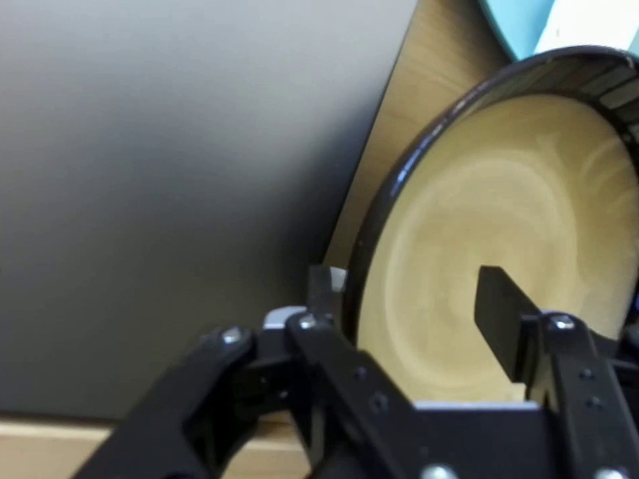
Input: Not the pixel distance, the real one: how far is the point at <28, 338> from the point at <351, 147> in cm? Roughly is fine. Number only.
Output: 13
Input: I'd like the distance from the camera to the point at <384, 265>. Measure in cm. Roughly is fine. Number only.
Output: 22
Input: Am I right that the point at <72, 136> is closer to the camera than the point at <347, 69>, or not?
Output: yes
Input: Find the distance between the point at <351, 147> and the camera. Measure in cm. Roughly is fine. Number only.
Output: 19
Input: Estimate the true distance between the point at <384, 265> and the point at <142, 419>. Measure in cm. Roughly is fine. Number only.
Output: 14
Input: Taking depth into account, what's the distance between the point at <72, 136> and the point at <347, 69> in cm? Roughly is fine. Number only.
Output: 10
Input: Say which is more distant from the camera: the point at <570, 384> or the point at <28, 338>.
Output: point at <28, 338>
